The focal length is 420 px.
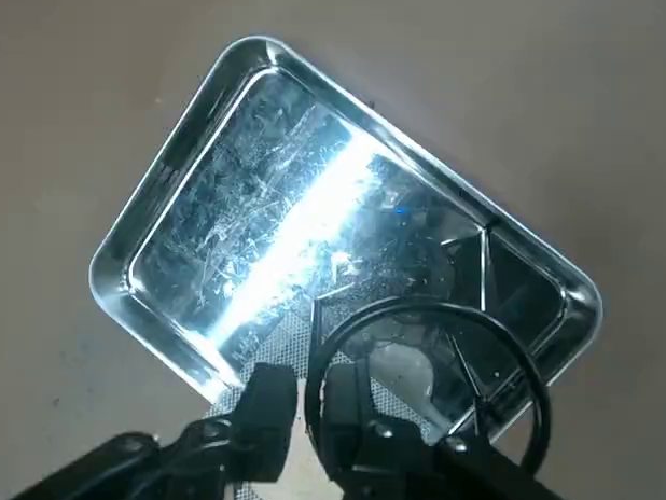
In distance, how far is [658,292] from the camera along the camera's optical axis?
0.759 ft

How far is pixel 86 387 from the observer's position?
31.0cm

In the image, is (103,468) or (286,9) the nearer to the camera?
(103,468)

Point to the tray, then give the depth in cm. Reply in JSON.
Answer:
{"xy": [238, 194], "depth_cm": 27.2}

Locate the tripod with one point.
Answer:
(528,390)

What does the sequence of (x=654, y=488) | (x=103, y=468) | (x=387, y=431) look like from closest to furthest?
(x=103, y=468), (x=387, y=431), (x=654, y=488)

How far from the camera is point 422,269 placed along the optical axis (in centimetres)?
25.5

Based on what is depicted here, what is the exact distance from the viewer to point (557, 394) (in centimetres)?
24.8

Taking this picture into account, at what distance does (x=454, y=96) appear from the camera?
0.241 m

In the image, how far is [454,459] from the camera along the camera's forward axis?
9.1 centimetres

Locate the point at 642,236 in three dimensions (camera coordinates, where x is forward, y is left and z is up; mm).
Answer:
(230, -174, 8)

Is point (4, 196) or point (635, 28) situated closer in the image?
point (635, 28)

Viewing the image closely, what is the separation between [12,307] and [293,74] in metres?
0.272

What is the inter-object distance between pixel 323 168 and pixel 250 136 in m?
0.052

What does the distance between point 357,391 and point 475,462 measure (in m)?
0.042

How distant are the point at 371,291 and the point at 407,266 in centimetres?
2.8

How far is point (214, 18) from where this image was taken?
10.33 inches

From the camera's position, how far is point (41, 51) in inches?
11.31

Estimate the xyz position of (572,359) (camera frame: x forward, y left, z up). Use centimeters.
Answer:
(22.5, -13.2, -6.0)
